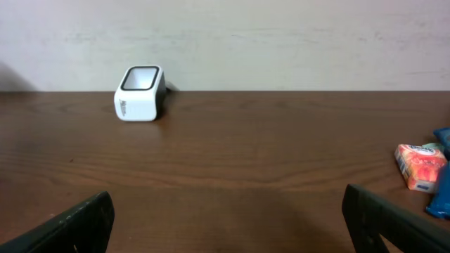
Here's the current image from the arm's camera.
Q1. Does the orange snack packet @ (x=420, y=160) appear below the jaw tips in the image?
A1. no

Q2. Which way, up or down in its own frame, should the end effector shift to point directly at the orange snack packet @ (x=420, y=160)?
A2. down

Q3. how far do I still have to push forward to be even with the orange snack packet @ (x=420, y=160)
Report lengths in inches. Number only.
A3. 7.5

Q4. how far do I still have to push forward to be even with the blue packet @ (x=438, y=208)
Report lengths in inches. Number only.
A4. 5.1

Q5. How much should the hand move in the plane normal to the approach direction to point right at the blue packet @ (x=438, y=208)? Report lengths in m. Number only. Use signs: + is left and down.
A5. -0.249, 0.126

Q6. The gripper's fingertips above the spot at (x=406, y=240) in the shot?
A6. yes

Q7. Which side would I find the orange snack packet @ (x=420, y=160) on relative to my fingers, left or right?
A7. right

